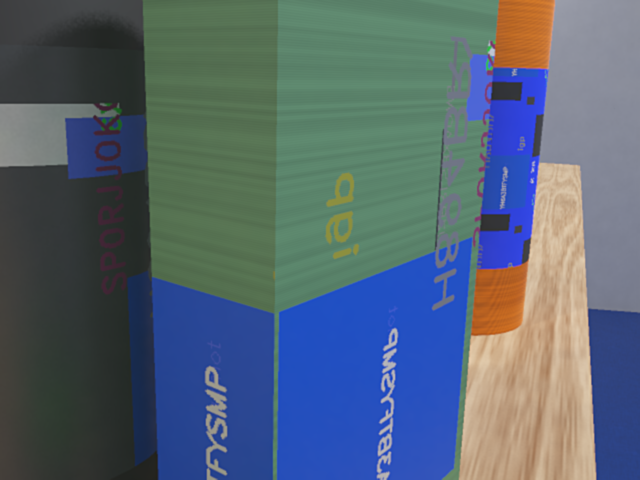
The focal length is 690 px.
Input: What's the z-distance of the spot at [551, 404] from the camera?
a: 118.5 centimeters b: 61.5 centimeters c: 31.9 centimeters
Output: c
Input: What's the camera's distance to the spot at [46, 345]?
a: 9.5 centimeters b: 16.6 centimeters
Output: b
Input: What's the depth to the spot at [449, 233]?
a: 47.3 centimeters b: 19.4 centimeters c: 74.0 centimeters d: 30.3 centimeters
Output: b
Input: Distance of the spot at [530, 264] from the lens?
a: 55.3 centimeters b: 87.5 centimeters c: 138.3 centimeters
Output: a
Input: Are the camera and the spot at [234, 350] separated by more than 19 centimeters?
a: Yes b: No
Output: b
